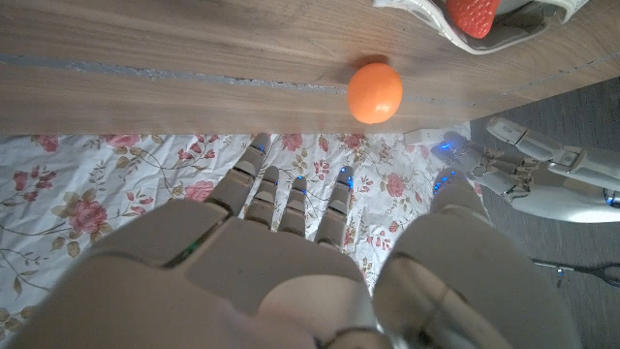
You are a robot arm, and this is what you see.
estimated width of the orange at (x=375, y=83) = 7.2 centimeters
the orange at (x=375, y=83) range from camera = 27.4 centimeters
